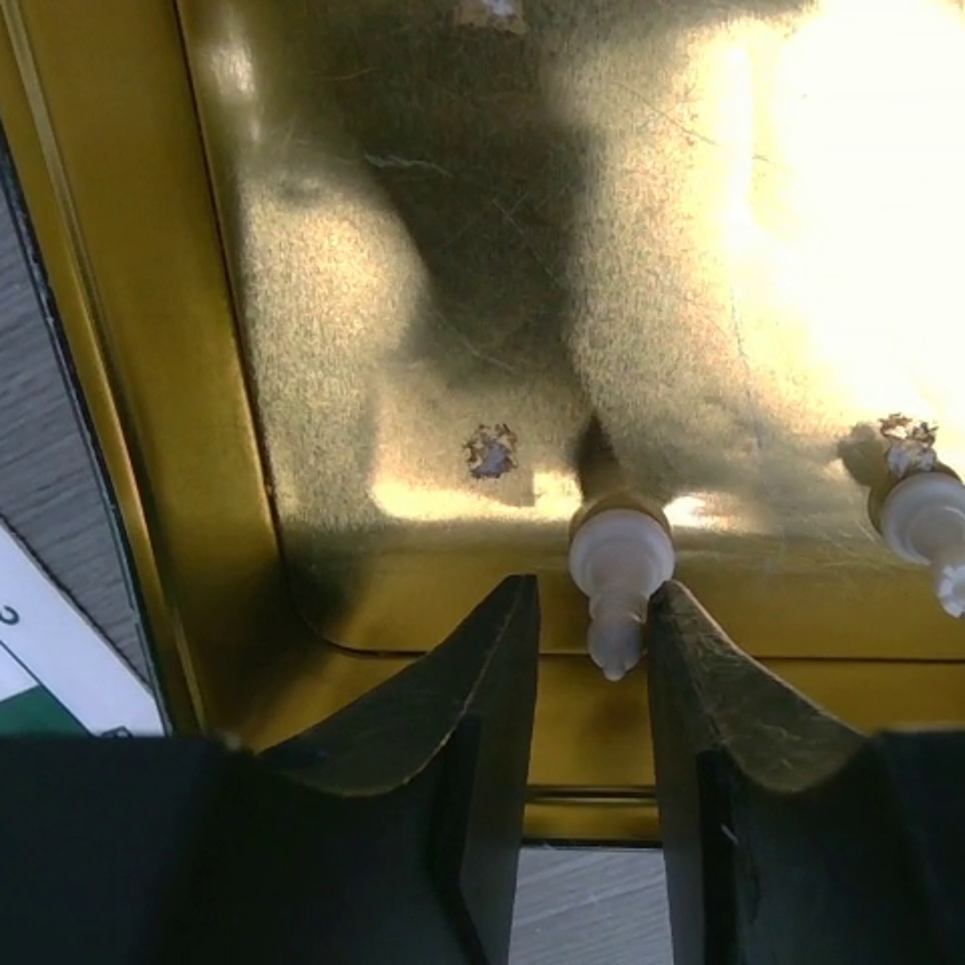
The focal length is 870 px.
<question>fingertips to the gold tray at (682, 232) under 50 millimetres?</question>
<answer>nope</answer>
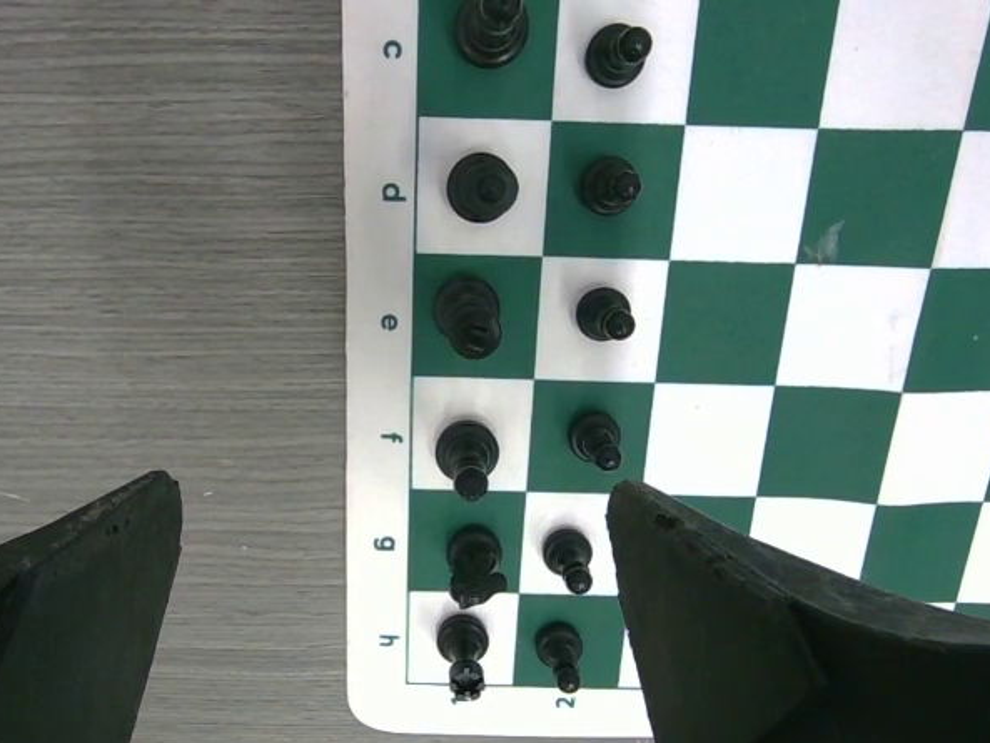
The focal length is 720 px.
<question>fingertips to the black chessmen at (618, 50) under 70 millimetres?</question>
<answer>nope</answer>
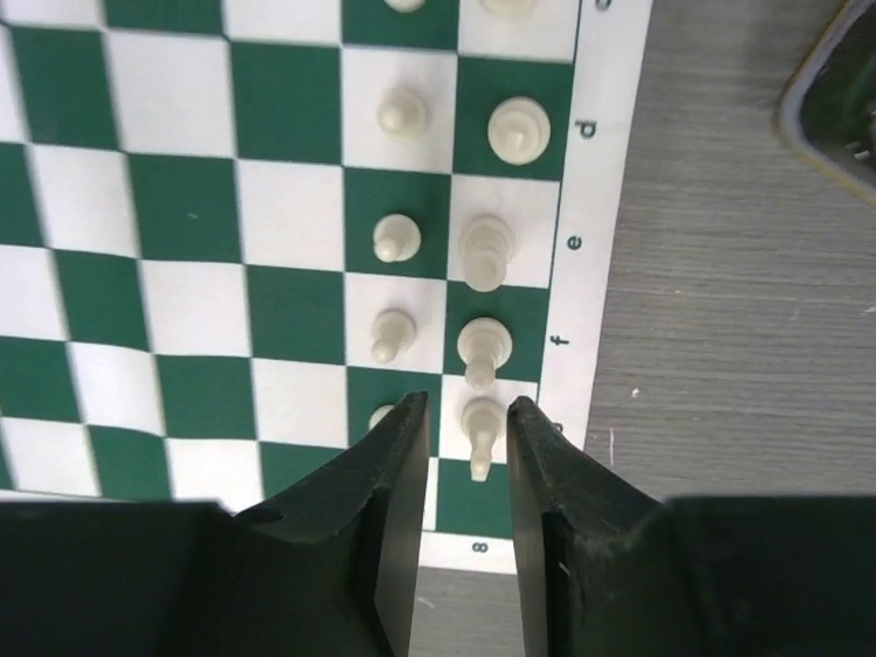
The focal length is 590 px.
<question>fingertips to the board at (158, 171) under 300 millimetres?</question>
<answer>yep</answer>
